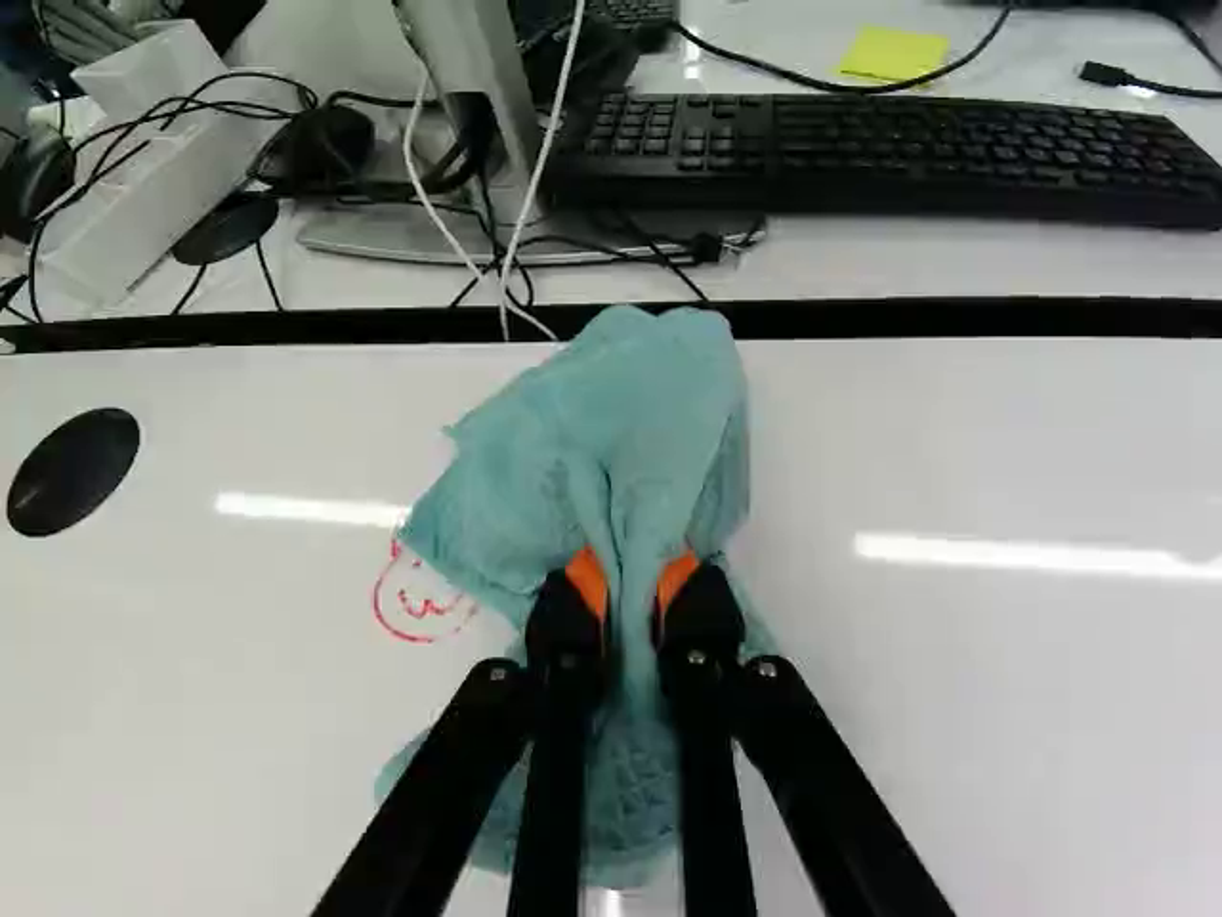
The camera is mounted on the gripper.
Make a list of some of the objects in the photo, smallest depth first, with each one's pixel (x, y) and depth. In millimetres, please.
black keyboard: [768, 153]; 296 mm
black cable: [1100, 73]; 348 mm
yellow sticky note: [884, 54]; 390 mm

